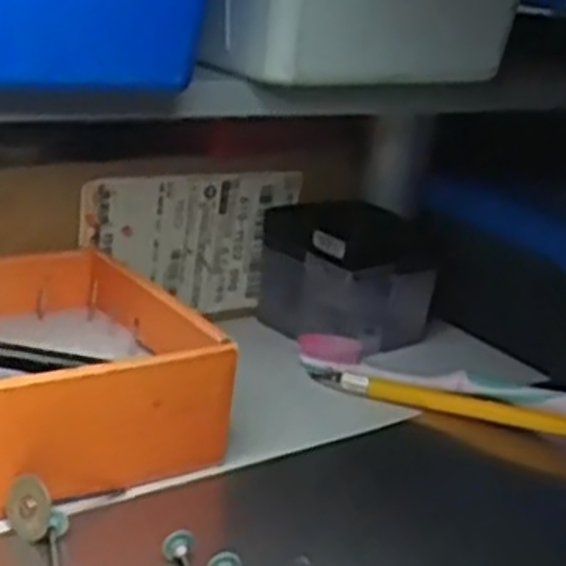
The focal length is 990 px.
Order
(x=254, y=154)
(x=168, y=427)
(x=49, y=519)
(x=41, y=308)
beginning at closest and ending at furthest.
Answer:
(x=49, y=519) < (x=168, y=427) < (x=41, y=308) < (x=254, y=154)

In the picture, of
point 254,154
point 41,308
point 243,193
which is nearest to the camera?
point 41,308

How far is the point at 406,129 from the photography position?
21.71 inches

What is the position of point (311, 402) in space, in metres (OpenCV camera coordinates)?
(0.013, 0.054, 0.451)

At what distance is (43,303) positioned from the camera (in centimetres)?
43.5

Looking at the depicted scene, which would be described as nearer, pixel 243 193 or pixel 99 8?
pixel 99 8

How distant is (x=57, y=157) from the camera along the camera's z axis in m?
0.45

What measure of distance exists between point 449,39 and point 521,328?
15.6cm

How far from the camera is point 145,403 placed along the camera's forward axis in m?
0.35

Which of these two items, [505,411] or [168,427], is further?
[505,411]

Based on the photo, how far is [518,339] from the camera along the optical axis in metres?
0.51

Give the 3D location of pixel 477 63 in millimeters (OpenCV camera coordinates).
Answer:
(87, -99, 454)

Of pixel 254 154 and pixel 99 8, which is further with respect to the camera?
pixel 254 154

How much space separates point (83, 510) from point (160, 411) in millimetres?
44

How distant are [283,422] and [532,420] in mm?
110

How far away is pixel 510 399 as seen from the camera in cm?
45.7

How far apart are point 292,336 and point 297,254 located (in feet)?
0.14

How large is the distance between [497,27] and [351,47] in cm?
8.5

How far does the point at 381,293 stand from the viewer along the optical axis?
499 millimetres

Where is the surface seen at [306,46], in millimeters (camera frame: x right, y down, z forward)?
(9, -91, 387)

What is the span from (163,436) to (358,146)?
0.804 feet

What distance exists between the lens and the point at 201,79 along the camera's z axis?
402 millimetres

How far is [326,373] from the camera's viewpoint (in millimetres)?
466
